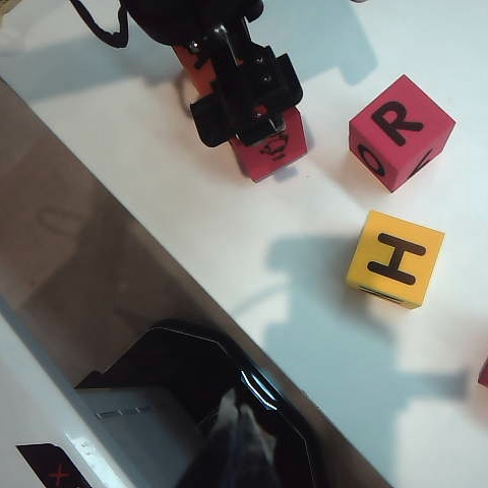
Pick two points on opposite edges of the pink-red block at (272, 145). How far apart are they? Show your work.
Real size ≈ 5.3 cm
Edges: (239, 163), (303, 129)
Size in pixels = √((303 - 239)² + (163 - 129)²) = 72 px
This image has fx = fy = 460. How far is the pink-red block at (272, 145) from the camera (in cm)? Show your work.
Distance = focal length × real size / size in pixels = 460 × 5.3 / 72 = 33.9 cm
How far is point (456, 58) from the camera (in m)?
0.37
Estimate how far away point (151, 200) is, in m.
0.39
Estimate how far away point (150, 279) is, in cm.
120.0
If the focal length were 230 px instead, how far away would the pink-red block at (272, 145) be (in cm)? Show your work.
Distance = focal length × real size / size in pixels = 230 × 5.3 / 72 = 16.9 cm
